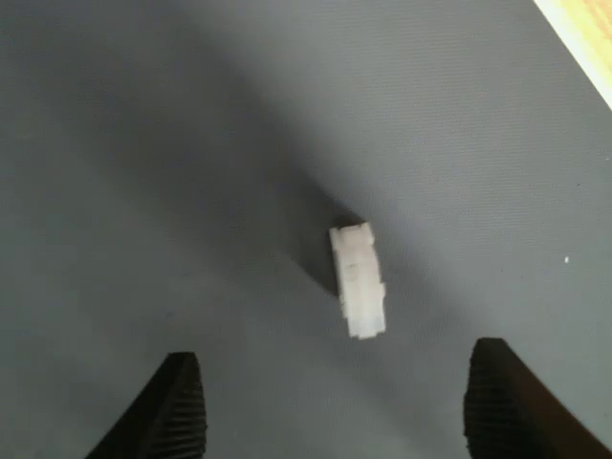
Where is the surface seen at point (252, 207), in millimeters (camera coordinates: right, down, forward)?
(-16, -6, 171)

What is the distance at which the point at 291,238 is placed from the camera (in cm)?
17.5

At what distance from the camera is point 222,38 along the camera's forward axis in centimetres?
15.5

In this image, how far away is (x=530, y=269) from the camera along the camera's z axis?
0.596ft

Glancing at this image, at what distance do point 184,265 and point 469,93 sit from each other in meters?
0.10

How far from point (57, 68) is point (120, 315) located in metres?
0.07

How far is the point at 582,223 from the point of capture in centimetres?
17.7

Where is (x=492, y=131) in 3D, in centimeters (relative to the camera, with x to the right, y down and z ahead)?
(5.3, -2.8, 16.6)

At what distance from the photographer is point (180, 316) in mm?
183

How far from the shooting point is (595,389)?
0.648 feet

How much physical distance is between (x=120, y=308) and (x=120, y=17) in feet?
0.28

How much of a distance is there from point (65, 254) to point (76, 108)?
44 millimetres

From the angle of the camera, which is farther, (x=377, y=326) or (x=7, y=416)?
(x=7, y=416)

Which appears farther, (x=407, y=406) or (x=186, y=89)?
(x=407, y=406)

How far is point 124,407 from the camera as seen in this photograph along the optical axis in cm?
19.3

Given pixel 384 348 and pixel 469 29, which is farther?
pixel 384 348

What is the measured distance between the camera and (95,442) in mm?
197

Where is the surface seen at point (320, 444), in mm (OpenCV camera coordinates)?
(5, 74, 201)

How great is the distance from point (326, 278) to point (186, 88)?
7.0 cm

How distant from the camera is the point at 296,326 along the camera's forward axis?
0.608 ft

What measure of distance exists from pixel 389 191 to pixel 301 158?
0.092ft
